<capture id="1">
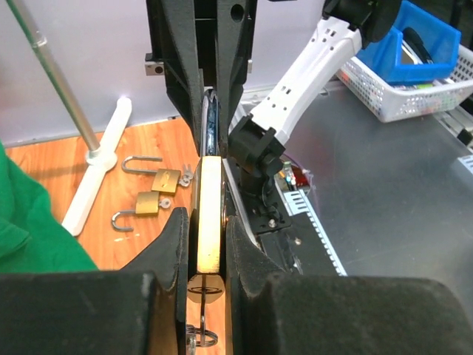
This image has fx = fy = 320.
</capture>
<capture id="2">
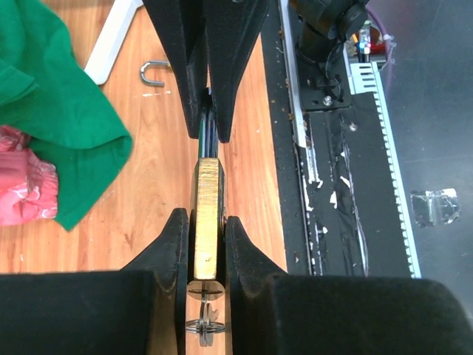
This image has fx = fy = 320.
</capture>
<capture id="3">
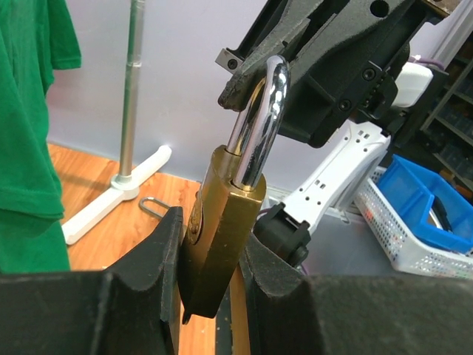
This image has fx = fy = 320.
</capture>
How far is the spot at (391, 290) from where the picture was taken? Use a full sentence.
As far as I can tell, the spot at (391, 290) is 0.034 m from the camera.
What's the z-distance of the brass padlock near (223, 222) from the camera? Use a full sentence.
The brass padlock near (223, 222) is at a depth of 0.094 m.
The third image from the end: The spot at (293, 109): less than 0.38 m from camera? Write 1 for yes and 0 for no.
0
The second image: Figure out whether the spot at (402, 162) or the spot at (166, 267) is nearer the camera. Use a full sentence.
Comparing the spot at (166, 267) with the spot at (402, 162), the nearer to the camera is the spot at (166, 267).
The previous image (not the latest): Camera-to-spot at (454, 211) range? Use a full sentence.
The camera depth at the spot at (454, 211) is 0.423 m.
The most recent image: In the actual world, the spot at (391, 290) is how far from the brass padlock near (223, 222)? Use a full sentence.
Between the spot at (391, 290) and the brass padlock near (223, 222), the distance is 0.063 m.
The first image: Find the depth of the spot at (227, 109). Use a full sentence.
The distance from the camera to the spot at (227, 109) is 0.182 m.
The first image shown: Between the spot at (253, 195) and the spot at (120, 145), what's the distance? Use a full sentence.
The spot at (253, 195) and the spot at (120, 145) are 0.313 m apart.
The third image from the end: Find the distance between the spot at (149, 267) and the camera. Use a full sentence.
Seen from the camera, the spot at (149, 267) lies at a depth of 0.083 m.
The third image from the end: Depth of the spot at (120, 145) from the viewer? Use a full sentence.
Looking through the camera, the spot at (120, 145) is about 0.675 m away.
